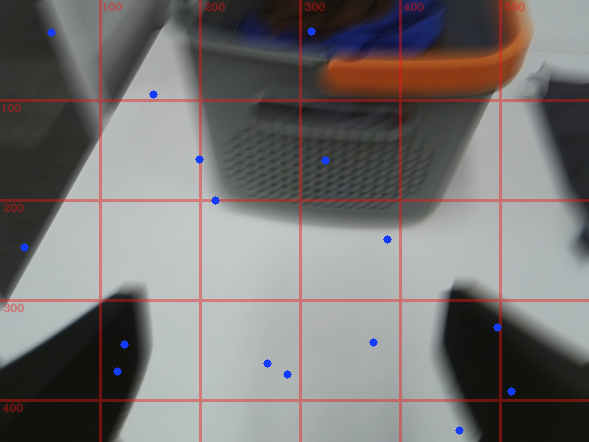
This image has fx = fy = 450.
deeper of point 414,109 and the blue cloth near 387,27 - the blue cloth near 387,27
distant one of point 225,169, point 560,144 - point 560,144
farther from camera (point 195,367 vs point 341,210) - point 341,210
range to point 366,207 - 43.0 centimeters
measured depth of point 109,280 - 41.0 centimeters
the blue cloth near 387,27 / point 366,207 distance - 26.5 centimeters
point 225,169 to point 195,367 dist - 17.3 centimeters
